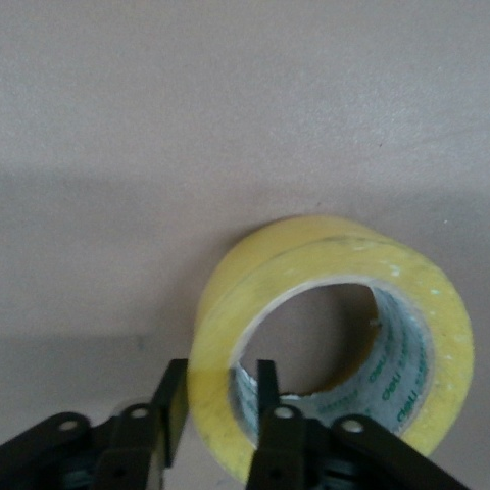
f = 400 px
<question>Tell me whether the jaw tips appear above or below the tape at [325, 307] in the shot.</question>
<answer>Below</answer>
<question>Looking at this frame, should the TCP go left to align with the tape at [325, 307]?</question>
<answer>No</answer>
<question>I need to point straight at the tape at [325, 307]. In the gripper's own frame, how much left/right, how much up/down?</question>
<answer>47mm to the right, then 33mm up</answer>
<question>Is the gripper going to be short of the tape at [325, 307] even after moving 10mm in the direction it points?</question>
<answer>Yes</answer>
